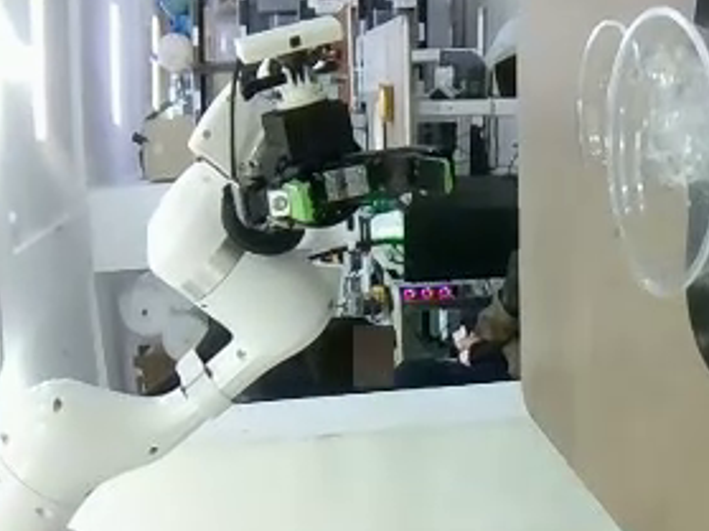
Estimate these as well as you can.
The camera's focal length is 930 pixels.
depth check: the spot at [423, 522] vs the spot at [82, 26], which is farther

The spot at [82, 26]

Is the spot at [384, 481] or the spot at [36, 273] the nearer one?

The spot at [384, 481]

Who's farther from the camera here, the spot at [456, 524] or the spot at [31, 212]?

The spot at [31, 212]

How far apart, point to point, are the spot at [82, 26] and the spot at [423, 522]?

About 4.76 meters

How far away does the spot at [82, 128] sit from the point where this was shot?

About 5.51 meters

